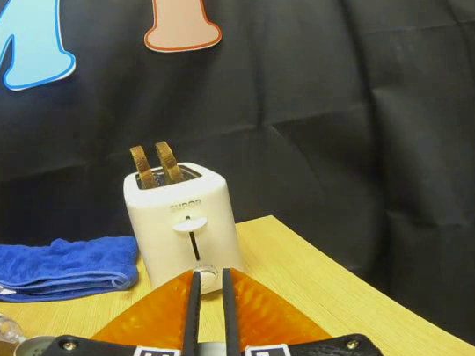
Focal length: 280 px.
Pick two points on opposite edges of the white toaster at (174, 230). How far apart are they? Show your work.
True span ≈ 11.4 cm
Edges: (136, 239), (233, 219)
Span in the image = √((233 - 136)² + (239 - 219)²) = 99 px
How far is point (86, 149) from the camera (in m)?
0.470
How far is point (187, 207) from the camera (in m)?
0.293
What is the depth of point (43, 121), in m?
0.439
